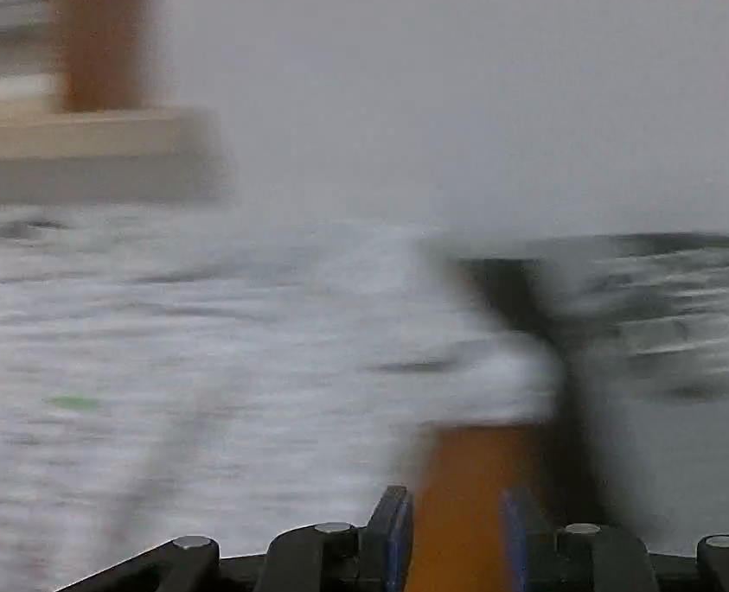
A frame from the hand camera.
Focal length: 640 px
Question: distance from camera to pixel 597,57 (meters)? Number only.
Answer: 0.426

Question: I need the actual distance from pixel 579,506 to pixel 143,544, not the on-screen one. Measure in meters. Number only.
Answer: 0.172

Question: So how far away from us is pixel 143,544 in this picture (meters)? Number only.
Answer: 0.221

